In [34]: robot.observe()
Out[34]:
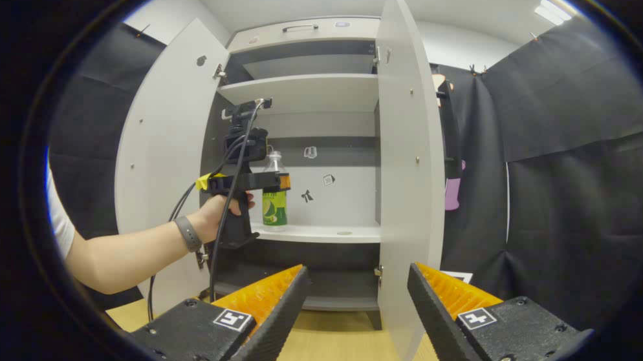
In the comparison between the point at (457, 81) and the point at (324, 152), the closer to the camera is the point at (324, 152).
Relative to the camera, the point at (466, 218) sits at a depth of 83.2 centimetres.
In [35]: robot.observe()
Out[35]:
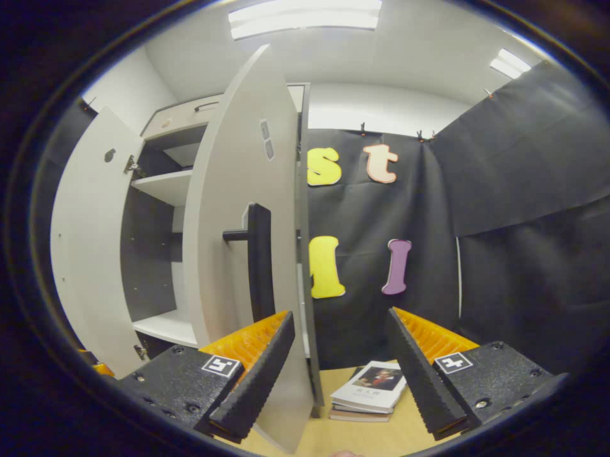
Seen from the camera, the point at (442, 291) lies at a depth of 77.4 centimetres.
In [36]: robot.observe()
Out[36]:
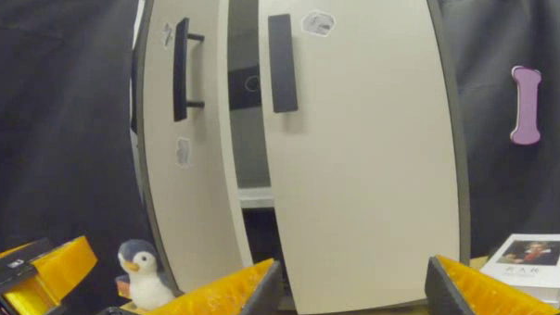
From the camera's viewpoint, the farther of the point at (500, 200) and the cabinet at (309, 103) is the point at (500, 200).
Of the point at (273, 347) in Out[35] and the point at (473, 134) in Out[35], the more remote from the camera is the point at (473, 134) in Out[35].
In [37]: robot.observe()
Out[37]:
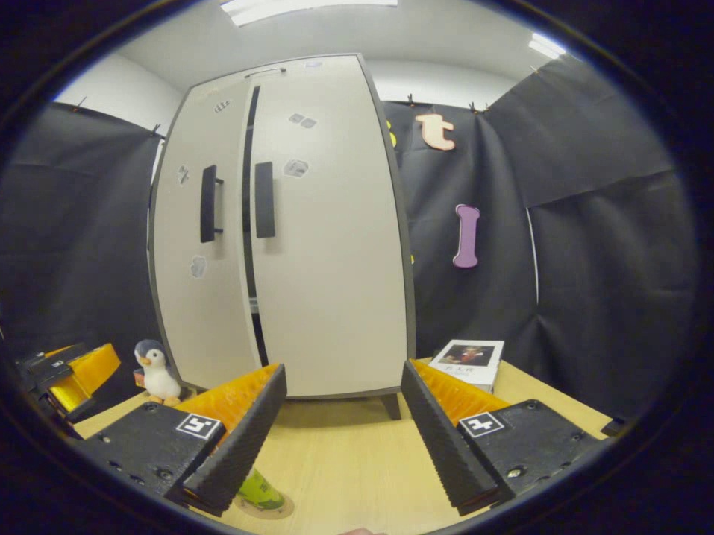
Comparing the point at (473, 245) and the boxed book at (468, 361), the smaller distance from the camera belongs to the boxed book at (468, 361).
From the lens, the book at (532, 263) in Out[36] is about 40.5 centimetres away.
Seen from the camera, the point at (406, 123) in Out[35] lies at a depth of 109.1 centimetres.
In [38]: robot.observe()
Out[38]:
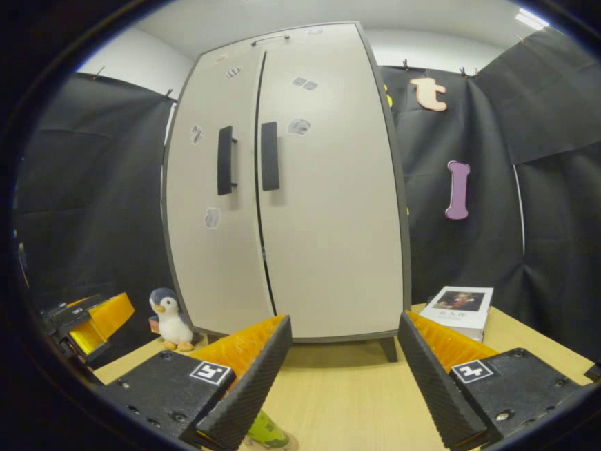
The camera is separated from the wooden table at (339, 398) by 32.0 centimetres.
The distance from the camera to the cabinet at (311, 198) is 38.5 centimetres.
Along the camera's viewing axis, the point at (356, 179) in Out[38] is 37.0 centimetres out.
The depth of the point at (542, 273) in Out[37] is 83.8 centimetres.
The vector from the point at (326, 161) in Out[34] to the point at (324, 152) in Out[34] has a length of 3.5 centimetres.
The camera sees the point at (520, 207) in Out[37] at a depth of 88.9 centimetres.
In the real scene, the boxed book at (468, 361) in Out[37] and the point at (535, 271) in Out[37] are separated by 66.3 centimetres, point to point.
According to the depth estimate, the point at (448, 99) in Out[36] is 34.2 centimetres from the camera.
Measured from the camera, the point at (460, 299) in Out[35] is 73.2 centimetres away.
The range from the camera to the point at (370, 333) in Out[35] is 79.2 centimetres.
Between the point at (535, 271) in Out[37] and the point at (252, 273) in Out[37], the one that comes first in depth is the point at (252, 273) in Out[37].
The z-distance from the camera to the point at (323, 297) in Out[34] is 50.5 centimetres.
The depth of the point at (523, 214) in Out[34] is 62.5 centimetres.
